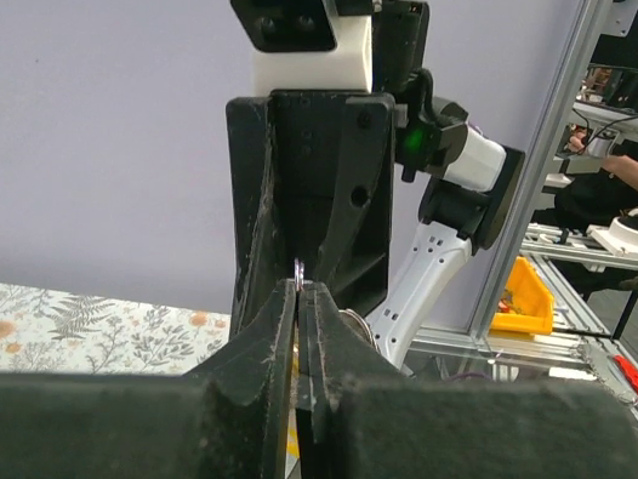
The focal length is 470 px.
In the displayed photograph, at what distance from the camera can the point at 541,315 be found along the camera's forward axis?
0.893m

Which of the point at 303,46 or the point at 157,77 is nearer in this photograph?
the point at 303,46

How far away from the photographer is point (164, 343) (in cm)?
72.9

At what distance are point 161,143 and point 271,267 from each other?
1.952 feet

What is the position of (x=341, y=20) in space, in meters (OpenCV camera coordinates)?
(0.010, -0.096, 0.204)

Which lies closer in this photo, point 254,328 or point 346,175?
point 254,328

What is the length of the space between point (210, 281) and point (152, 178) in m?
0.211

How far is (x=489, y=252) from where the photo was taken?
0.807 m

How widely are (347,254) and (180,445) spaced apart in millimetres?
192

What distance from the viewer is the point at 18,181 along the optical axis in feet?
2.544

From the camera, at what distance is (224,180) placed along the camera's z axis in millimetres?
770

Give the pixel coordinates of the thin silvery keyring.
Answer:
(300, 272)

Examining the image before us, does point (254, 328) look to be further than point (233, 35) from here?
No

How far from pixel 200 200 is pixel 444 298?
462 millimetres

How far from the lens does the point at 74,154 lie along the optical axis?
754 mm

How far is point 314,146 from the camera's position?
22.2 cm

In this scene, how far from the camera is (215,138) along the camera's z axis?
74.0 cm

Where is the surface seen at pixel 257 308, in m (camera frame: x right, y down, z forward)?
(-0.027, 0.030, 0.204)
